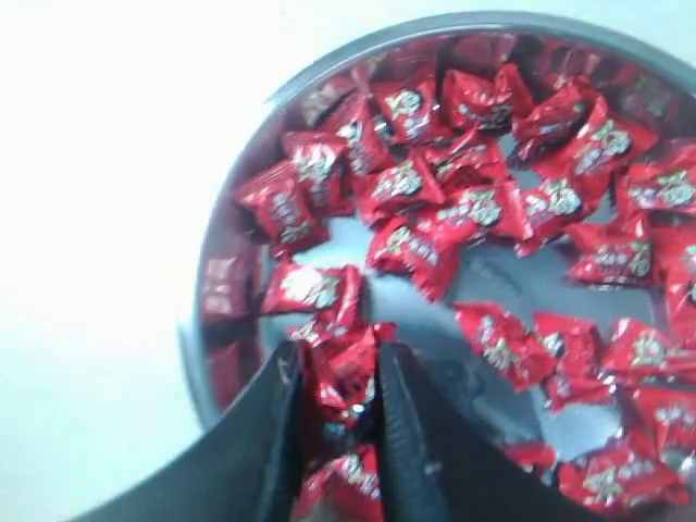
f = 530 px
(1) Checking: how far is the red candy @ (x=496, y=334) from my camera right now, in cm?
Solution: 21.7
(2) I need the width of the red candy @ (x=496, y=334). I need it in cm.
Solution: 2.1
